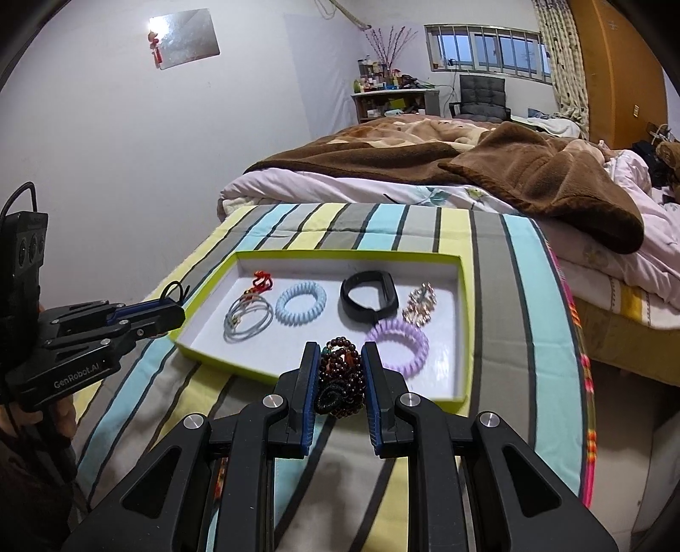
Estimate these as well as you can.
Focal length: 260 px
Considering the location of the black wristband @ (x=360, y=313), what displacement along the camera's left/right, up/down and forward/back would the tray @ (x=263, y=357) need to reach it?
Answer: right 90 mm, then up 42 mm, then forward 3 mm
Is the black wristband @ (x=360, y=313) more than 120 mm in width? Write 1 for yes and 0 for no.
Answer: 0
